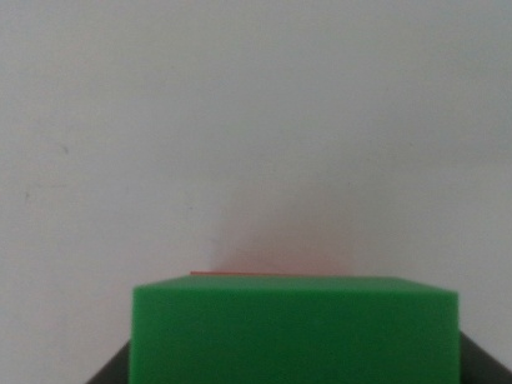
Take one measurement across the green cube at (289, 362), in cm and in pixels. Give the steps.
True size: about 5.3 cm
Edges: (130, 362), (458, 362)
Apparent size = 458 - 130 = 328 px
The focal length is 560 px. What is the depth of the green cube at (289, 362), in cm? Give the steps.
Depth = focal length * true size / apparent size = 560 * 5.3 / 328 = 9.0 cm
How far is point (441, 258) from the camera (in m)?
0.191
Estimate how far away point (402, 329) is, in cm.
9.3
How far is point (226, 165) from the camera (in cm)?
18.9
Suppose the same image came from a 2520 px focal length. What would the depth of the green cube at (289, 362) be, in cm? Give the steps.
Depth = focal length * true size / apparent size = 2520 * 5.3 / 328 = 40.7 cm
